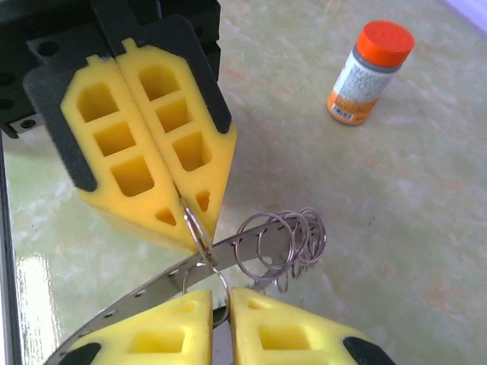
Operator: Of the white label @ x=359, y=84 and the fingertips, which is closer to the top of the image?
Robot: The white label @ x=359, y=84
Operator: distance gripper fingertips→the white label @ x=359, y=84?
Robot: Approximately 329 millimetres
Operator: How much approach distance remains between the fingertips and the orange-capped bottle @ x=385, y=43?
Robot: Approximately 273 millimetres
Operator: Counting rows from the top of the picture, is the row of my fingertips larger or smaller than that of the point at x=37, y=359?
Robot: Smaller
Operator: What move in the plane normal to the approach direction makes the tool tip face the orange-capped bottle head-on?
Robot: 162 millimetres right / 53 millimetres up
